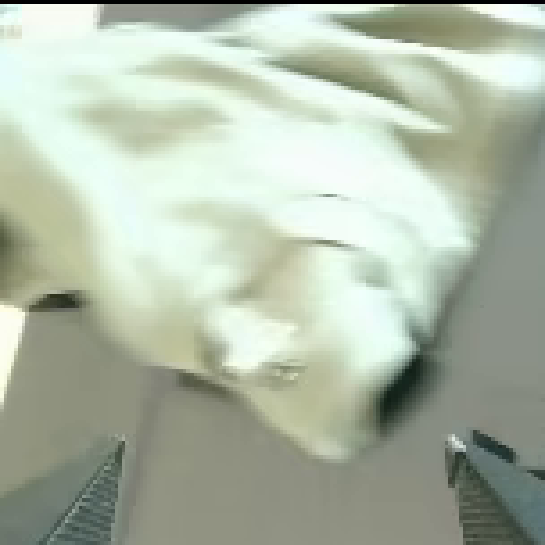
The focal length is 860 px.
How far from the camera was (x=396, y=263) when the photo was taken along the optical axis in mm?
384

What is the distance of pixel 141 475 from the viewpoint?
46.5cm

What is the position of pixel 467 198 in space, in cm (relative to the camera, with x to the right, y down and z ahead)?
(9.4, -3.5, 41.4)

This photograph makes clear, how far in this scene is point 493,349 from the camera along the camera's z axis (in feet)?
1.325

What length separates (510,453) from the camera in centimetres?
39.1

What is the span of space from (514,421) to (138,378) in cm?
20.4

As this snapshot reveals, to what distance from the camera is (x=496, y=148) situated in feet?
1.381

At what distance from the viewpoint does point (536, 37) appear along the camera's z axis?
41.3 cm

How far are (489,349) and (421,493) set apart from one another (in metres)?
0.075

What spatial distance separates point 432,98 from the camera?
0.419 meters

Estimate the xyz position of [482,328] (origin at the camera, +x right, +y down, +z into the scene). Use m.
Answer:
(0.100, 0.026, 0.408)

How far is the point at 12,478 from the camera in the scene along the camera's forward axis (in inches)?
19.69

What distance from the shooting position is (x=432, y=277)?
397mm

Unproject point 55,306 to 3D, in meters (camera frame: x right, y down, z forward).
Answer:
(-0.127, 0.020, 0.508)

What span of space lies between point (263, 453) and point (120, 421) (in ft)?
0.291

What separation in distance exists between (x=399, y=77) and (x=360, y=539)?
0.739 feet

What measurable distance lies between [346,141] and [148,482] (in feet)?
0.685

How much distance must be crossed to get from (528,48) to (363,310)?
15.4 centimetres
